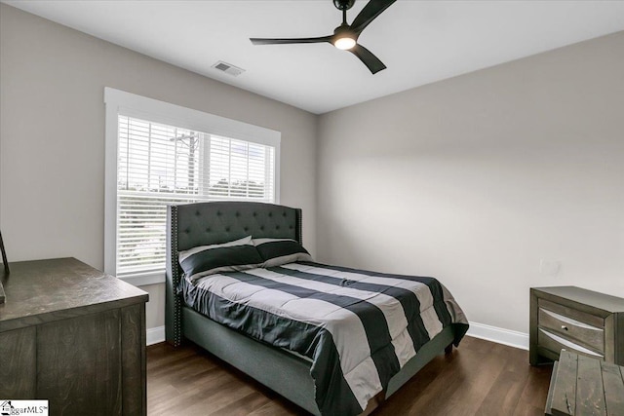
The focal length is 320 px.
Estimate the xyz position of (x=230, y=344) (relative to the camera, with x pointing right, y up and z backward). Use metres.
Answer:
(-0.60, -1.01, -2.33)

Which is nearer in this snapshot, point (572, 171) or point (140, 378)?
point (140, 378)

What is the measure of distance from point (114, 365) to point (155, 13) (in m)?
2.33

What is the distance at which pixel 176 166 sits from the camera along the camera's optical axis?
3180mm

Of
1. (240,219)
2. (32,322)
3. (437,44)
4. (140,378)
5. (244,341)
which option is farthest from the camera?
(240,219)

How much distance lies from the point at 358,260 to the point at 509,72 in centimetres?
265

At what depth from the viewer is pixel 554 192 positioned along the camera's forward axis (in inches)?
111

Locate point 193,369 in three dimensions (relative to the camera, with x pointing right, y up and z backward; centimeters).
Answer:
(-92, -126, -247)

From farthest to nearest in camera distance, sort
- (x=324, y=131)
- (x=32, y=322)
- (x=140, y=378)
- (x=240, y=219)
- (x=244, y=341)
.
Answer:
(x=324, y=131) → (x=240, y=219) → (x=244, y=341) → (x=140, y=378) → (x=32, y=322)

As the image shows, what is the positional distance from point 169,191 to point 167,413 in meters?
1.93

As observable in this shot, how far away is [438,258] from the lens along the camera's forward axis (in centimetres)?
350

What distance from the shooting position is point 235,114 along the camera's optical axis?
145 inches

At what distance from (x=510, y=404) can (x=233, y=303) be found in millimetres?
1946

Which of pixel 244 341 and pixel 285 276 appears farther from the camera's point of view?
pixel 285 276

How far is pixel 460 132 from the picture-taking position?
335 centimetres

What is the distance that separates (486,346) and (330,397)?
6.88ft

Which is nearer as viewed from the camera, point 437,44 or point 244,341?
point 244,341

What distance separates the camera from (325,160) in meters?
4.62

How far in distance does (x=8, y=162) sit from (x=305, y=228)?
3.16m

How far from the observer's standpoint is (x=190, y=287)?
273cm

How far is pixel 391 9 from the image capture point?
2.24 meters

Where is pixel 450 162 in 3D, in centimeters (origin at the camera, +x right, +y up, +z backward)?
(150, 49, -341)

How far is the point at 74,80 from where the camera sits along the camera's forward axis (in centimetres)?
253
